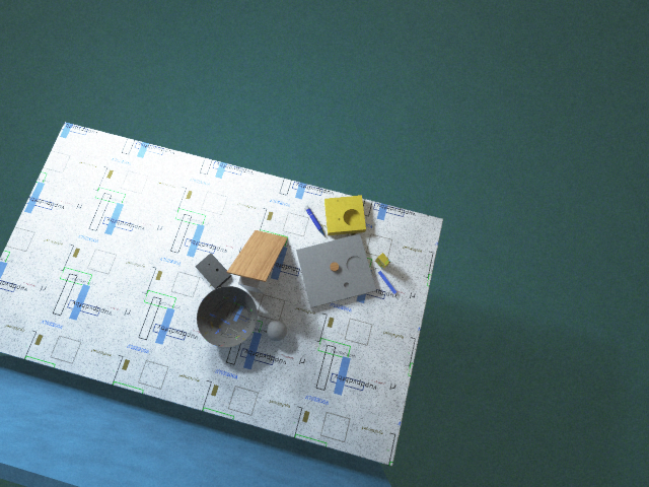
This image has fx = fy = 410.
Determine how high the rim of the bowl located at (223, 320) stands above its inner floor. 7.2 cm.
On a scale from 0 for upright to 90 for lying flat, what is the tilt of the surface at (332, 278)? 90 deg.
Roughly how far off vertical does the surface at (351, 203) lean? 89 deg.
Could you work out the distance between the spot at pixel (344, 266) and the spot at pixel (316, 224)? 14.9 cm.
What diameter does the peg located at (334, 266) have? 2.5 cm.
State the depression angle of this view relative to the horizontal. 76 deg.
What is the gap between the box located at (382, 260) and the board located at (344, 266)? 2.3 cm.
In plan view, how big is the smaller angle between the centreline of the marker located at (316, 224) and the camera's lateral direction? 59 deg.
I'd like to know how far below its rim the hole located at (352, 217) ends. 2.0 cm.
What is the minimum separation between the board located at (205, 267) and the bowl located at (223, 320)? 3.5 cm.
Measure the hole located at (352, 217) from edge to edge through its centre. 5.2 cm.
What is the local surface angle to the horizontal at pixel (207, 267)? 0 deg.
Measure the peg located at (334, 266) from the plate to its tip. 1.0 cm.
